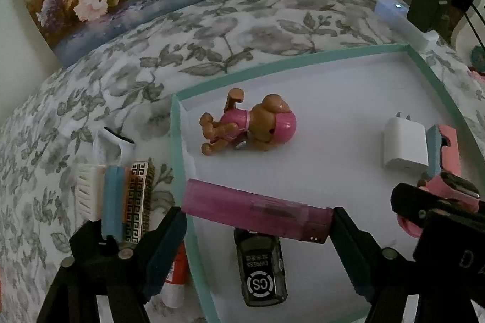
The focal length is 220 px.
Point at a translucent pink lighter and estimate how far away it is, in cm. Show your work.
Location: (229, 206)
Opposite edges: (252, 231), (260, 195)
Apparent size = sqrt((260 - 252)**2 + (231 - 195)**2) = 37 px
Actual size ~ 1.9 cm
Depth = focal length * actual size / apparent size = 220 * 1.9 / 37 = 11.3 cm
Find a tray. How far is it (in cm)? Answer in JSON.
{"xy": [343, 94], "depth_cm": 20.7}
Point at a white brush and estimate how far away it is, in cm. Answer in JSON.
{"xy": [89, 174], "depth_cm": 15.2}
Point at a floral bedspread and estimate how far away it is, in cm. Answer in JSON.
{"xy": [123, 85], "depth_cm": 26.1}
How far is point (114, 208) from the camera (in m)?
0.152
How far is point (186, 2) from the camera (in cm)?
32.8
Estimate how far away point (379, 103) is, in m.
0.199
